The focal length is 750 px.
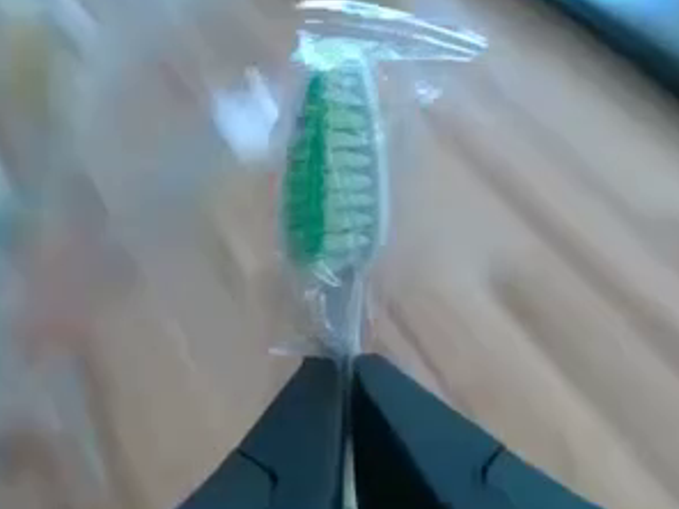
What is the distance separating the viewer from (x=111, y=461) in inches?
10.32

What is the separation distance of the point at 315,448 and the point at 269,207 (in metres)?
0.288

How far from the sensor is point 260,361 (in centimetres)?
29.8

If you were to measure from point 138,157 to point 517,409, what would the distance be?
0.715 ft

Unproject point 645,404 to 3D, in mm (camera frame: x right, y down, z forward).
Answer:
(121, 60, 303)

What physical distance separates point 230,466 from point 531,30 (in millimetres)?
465

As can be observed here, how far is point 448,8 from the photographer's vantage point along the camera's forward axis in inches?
19.50

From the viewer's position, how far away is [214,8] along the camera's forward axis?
0.472 m

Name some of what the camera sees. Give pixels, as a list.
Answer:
- wrapped green-bristled toothbrush (336, 166)

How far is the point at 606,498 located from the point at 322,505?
0.792 feet

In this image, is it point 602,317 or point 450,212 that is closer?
point 602,317

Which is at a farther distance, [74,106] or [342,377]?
[74,106]

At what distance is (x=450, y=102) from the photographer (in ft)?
1.401

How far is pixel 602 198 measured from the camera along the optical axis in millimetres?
383

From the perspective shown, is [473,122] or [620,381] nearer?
[620,381]

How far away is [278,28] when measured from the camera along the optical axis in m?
0.463

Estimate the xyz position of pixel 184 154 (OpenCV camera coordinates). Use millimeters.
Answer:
(-80, -51, 376)

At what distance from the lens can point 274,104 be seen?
411 mm
